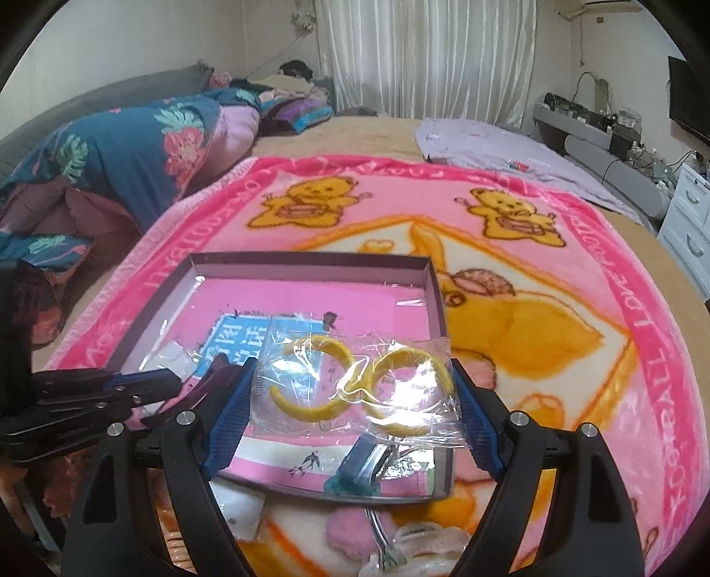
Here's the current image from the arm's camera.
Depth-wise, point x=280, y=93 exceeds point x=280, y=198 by 98.0 centimeters.
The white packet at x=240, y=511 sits 12.4 centimeters from the camera.
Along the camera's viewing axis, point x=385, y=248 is 34.8 centimeters out.
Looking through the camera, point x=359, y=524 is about 10.8 centimeters away.
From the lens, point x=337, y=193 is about 48.8 centimeters away.
